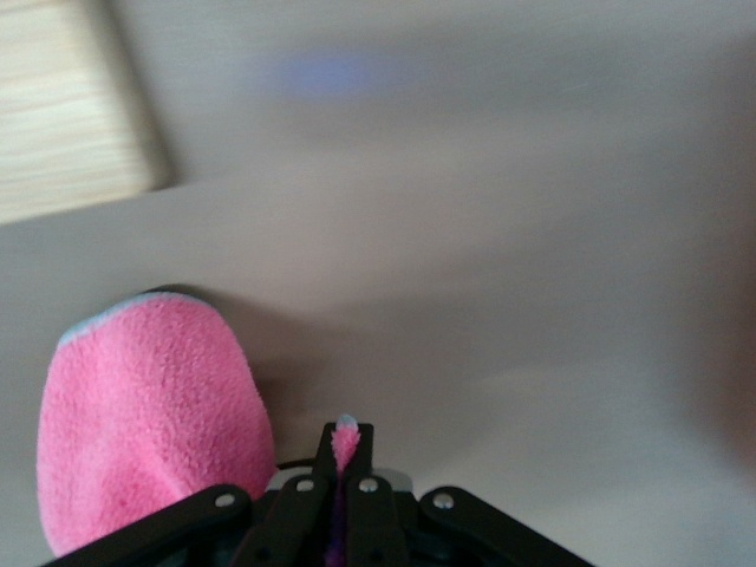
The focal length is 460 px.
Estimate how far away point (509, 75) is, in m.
0.150
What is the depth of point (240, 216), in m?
0.165
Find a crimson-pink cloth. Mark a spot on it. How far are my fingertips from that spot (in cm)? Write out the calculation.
Where the fingertips would meet: pixel (350, 451), depth ≈ 16.4 cm
Crimson-pink cloth: pixel (154, 418), depth ≈ 14.8 cm
Forward = object depth − fingertip depth = 14.8 − 16.4 = -1.6 cm
Right of the fingertips ≈ -6.3 cm
Down from the fingertips ≈ -1.6 cm
Straight-line distance = √(forward² + right² + down²) = √((-1.6)² + (-6.3)² + (-1.6)²) = 6.7 cm
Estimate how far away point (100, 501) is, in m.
0.146
